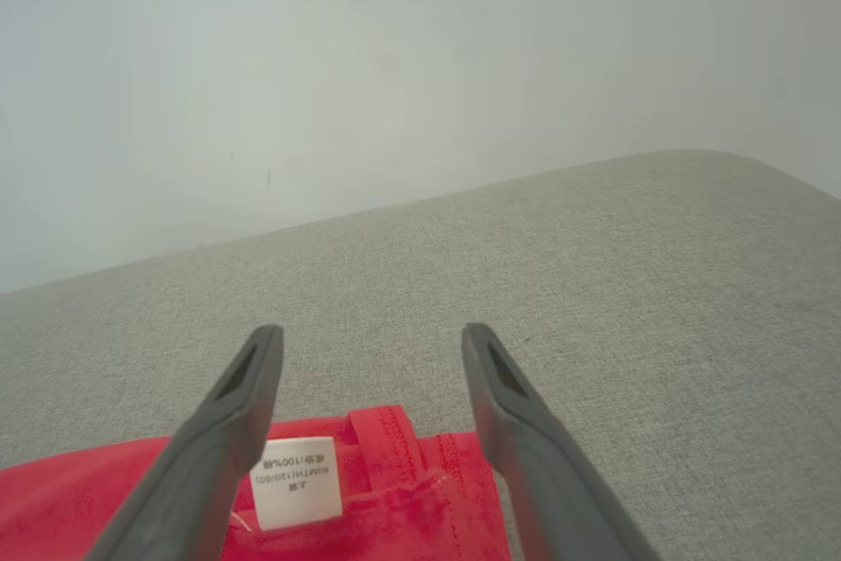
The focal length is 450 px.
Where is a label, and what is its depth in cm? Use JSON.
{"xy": [296, 473], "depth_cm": 13.5}
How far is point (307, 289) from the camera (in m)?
0.29
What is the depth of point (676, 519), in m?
0.15
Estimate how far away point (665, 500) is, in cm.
15.2
